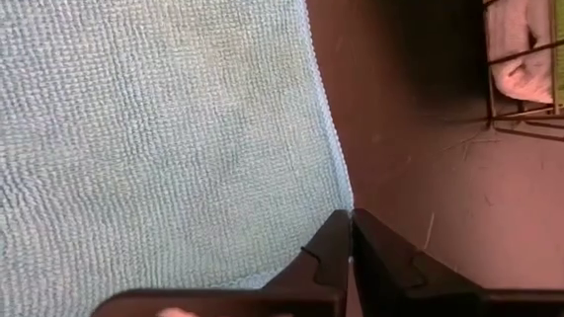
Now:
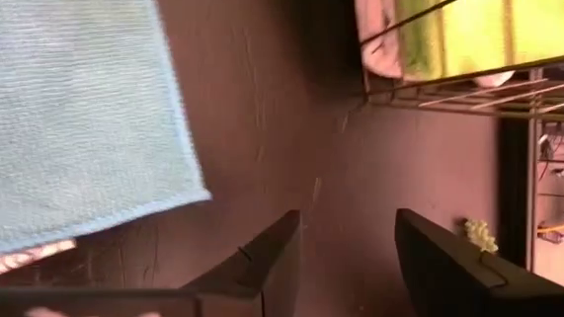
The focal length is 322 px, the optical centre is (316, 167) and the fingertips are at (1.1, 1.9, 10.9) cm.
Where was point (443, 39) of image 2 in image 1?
out of view
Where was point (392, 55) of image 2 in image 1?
[538, 77]
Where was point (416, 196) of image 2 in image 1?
[539, 235]
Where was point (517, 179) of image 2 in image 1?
out of view
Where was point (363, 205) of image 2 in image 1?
[481, 245]
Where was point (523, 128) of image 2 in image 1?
out of view
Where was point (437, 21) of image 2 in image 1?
out of view
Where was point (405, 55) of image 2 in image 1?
[557, 77]
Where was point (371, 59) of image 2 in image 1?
[508, 82]
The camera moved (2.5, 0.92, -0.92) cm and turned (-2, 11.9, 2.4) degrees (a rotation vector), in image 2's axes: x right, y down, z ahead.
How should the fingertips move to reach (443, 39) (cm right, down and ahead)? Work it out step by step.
In image 1: out of view, so can't triangulate
Depth ≈ 14.8 cm
Right of the camera = (x − centre x) × depth ÷ focal length = (443 − 316) × 14.8 ÷ 322 = 5.8 cm
Down from the camera = (y − centre y) × depth ÷ focal length = (39 − 167) × 14.8 ÷ 322 = -5.9 cm
From the fingertips = (right, down, depth) − fingertips = (5.8, -5.9, 14.8) − (1.1, 1.9, 10.9) = (4.7, -7.8, 3.9) cm
If I closed now, would that point be between the fingertips? no
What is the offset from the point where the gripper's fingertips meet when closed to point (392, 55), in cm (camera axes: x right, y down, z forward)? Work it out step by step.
In image 1: (538, 77)
Lens distortion: small
Corrected for the turn = (538, 77) rotated by (2, -11.9, -2.4) degrees = (449, 68)
Disparity in x = 449 − 392 = 57 px
Pixels from centre = 449 − 316 = 133 px
Depth = (focal length × move right − pixels from centre × move ahead) ÷ disparity = (322 × 2.5 − 133 × (-0.92)) ÷ 57 = (805 − (-122.36)) ÷ 57 = 927.36 ÷ 57 = 16.3 cm
Right of the camera = (x − centre x) × depth ÷ focal length = (392 − 316) × 16.3 ÷ 322 = 3.8 cm
Down from the camera = (y − centre y) × depth ÷ focal length = (55 − 167) × 16.3 ÷ 322 = -5.7 cm
From the fingertips = (right, down, depth) − fingertips = (3.8, -5.7, 16.3) − (1.1, 1.9, 10.9) = (2.7, -7.6, 5.4) cm
If I closed now, would that point be between the fingertips? no
